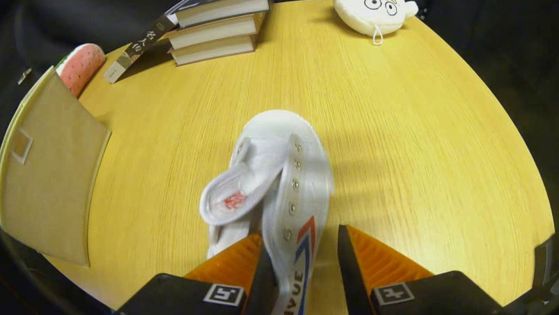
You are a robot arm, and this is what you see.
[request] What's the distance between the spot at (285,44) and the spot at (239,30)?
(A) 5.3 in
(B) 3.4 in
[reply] B
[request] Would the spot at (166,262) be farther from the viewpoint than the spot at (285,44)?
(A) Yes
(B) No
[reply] B
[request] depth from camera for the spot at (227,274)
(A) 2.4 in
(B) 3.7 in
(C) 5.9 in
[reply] B
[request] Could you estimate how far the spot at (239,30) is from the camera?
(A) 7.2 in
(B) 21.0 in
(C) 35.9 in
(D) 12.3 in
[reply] D
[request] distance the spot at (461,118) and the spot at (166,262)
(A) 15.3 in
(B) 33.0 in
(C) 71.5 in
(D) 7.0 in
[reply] A
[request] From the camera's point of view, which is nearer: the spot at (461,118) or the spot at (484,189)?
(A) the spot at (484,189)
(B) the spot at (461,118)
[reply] A
